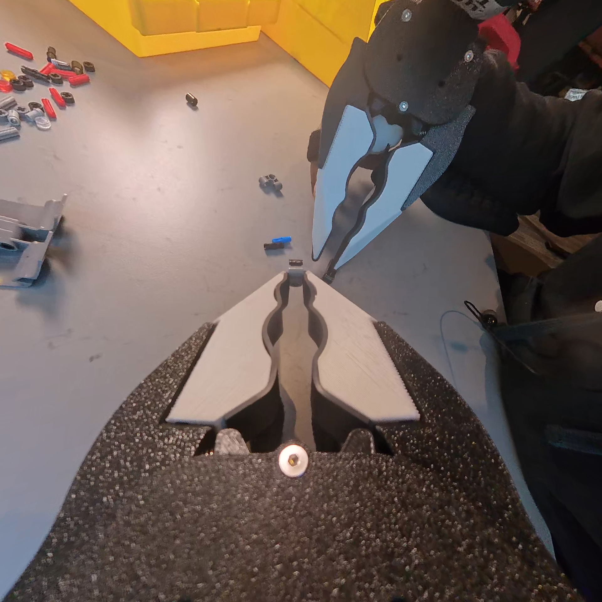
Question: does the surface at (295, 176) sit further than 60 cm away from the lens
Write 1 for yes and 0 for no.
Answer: 0

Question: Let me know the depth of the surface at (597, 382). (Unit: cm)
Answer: Around 17.4 cm.

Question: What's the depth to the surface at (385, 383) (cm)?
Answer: About 7.3 cm.

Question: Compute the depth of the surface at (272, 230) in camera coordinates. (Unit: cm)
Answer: I'd say 21.4 cm.

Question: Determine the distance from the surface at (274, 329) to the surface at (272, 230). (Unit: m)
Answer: Around 0.132 m, point to point.

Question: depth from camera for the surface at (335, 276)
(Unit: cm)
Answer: Close to 21.4 cm.

